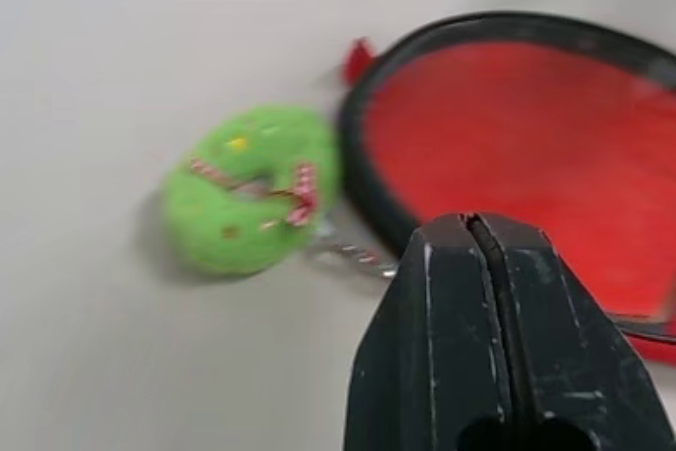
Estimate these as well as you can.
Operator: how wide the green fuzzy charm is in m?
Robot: 0.068m
